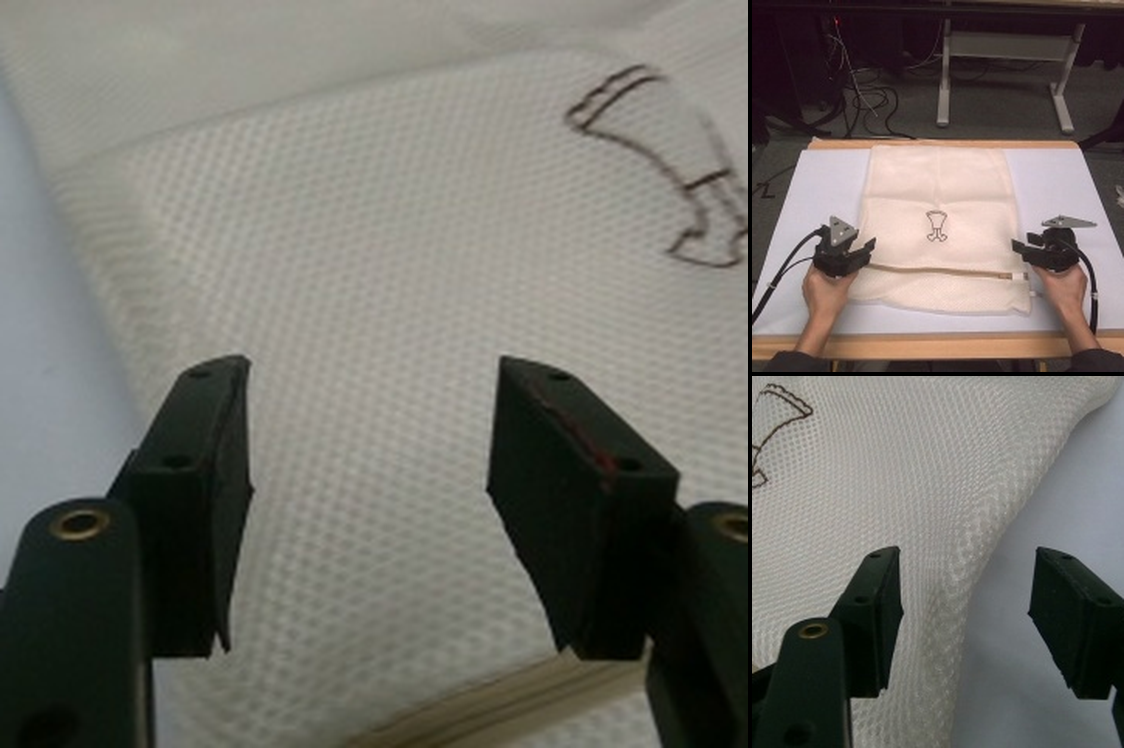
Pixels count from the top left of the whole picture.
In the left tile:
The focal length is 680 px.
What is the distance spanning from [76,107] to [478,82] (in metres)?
0.16

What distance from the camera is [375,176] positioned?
230 mm

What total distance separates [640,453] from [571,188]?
0.560 feet

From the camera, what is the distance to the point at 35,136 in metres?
0.25

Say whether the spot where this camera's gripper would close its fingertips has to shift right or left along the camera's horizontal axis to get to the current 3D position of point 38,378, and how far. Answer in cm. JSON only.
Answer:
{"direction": "left", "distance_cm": 9.6}

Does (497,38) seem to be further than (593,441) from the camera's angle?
Yes

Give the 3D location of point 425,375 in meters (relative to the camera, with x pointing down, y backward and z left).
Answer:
(0.000, -0.192, -0.014)

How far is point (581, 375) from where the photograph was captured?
0.637 feet

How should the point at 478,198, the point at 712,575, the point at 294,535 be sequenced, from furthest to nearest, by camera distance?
the point at 478,198 → the point at 294,535 → the point at 712,575

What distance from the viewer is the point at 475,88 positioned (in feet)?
0.81

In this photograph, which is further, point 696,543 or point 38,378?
point 38,378

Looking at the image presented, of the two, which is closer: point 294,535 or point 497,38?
point 294,535

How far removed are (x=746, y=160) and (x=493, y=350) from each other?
0.12 metres

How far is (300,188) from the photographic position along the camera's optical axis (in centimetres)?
22.6

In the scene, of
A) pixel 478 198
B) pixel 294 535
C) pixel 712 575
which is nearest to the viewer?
pixel 712 575

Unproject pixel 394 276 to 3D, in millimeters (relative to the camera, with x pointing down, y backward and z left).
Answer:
(-31, -214, -6)

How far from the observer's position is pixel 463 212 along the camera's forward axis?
226 mm

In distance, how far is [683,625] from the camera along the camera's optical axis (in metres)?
0.07

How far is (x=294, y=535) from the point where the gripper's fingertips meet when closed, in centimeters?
6.2

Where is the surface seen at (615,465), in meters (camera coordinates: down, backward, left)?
(0.010, -0.076, -0.026)

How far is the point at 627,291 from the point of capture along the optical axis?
211mm

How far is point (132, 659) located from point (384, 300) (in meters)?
0.17

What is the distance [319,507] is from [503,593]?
0.05m

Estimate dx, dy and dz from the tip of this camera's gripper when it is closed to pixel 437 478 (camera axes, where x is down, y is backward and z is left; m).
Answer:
(0.019, -0.060, -0.017)

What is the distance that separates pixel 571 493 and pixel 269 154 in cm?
18.3

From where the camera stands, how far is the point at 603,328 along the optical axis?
0.670ft

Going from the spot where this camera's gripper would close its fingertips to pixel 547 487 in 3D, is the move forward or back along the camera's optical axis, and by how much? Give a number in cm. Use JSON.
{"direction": "back", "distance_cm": 2.6}
